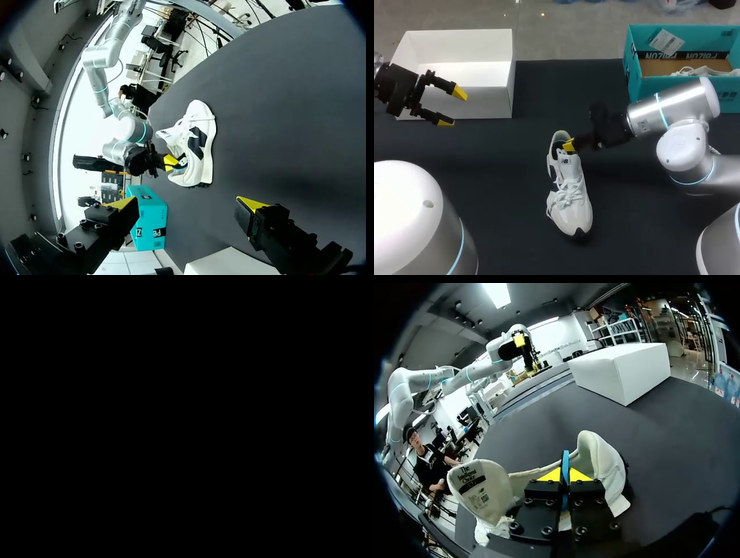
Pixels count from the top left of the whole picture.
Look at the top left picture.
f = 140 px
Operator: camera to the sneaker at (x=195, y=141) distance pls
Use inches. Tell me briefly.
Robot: The sneaker at (x=195, y=141) is at a depth of 15.1 inches.
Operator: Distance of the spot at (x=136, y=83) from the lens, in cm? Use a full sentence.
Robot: The camera is separated from the spot at (x=136, y=83) by 339.9 centimeters.
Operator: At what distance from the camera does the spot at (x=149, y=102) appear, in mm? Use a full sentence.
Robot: The distance between the lens and the spot at (x=149, y=102) is 2627 millimeters.
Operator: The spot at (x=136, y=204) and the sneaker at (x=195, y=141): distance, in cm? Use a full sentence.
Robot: The segment joining the spot at (x=136, y=204) and the sneaker at (x=195, y=141) has a length of 30.1 centimeters.
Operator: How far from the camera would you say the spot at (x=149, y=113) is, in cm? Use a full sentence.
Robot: The range from the camera to the spot at (x=149, y=113) is 125.6 centimeters.
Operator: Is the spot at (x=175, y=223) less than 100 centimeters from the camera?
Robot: yes
